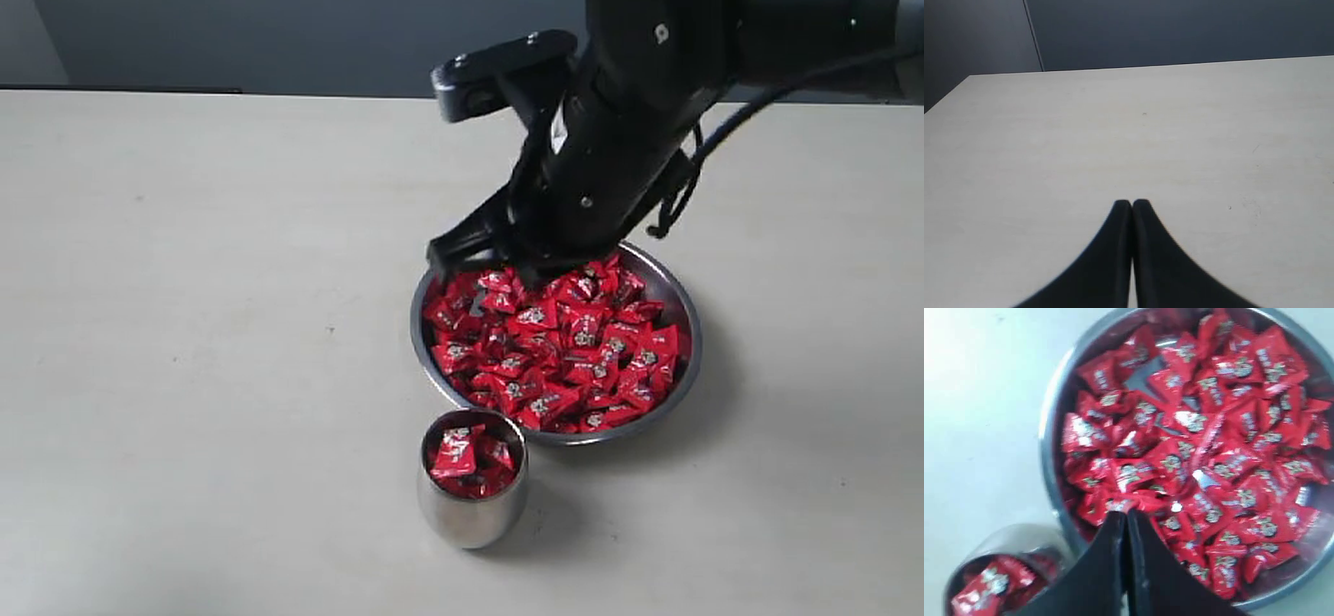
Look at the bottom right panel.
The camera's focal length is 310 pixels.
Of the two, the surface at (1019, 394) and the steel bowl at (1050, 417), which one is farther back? The surface at (1019, 394).
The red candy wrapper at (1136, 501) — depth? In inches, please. Roughly 9.1 inches.
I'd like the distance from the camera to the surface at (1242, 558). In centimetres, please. Roughly 24.3 centimetres.
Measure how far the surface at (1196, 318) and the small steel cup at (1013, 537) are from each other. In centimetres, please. Roughly 21.5 centimetres.
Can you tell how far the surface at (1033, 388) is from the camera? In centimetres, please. Roughly 26.3 centimetres.
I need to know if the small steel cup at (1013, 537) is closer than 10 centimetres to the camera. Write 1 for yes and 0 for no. 0
